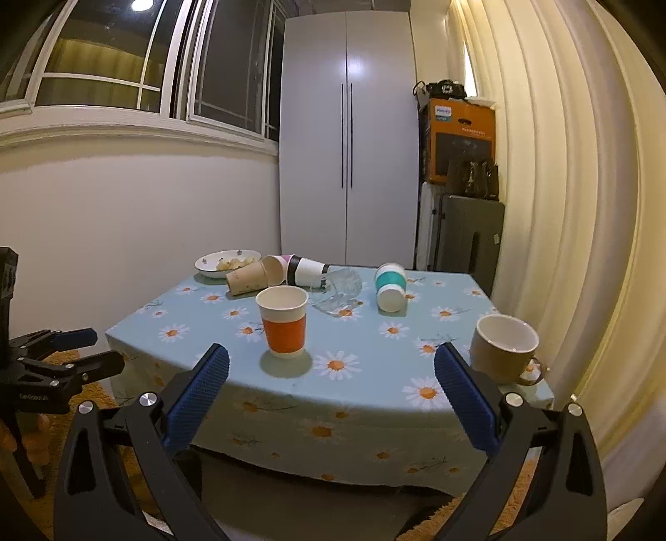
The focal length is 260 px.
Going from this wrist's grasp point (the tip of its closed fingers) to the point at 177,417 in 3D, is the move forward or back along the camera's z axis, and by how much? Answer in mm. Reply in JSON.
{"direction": "back", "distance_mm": 68}

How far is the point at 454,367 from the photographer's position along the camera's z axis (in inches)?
3.44

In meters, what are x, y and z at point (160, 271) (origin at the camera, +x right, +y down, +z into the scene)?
(-0.659, -0.016, 0.833)

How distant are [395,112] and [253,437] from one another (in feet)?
6.240

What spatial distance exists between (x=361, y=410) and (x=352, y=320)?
0.209 metres

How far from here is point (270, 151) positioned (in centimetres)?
164.3

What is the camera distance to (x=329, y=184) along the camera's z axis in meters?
1.758

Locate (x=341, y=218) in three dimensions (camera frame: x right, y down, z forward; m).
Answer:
(0.088, -0.419, 1.831)

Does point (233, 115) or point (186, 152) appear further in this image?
point (233, 115)

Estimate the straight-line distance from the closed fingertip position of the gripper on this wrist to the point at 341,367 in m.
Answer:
0.237

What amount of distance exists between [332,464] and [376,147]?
177.6cm

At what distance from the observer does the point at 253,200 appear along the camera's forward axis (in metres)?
1.538

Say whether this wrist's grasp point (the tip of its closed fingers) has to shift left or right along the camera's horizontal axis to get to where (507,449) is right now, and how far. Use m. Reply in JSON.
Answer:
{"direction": "right", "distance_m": 0.045}

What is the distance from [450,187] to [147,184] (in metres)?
1.428

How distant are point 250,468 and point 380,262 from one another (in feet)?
5.311

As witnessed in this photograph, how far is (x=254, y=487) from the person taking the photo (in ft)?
1.520

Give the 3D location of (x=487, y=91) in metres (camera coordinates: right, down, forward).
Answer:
(1.046, -1.229, 1.112)

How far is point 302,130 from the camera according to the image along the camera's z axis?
1.647 metres

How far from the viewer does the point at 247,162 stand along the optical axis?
4.563 ft

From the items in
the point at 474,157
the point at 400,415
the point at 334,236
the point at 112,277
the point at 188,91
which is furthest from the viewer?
the point at 334,236

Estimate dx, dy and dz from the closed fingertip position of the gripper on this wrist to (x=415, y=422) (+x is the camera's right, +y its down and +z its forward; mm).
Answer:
(104, 143, 133)

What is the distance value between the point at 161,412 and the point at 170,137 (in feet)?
3.489

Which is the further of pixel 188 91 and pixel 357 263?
pixel 357 263

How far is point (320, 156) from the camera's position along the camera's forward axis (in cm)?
169.6

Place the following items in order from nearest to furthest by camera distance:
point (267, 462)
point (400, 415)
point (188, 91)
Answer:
point (400, 415) → point (267, 462) → point (188, 91)

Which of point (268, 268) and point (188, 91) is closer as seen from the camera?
point (268, 268)

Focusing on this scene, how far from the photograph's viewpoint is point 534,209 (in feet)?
2.944
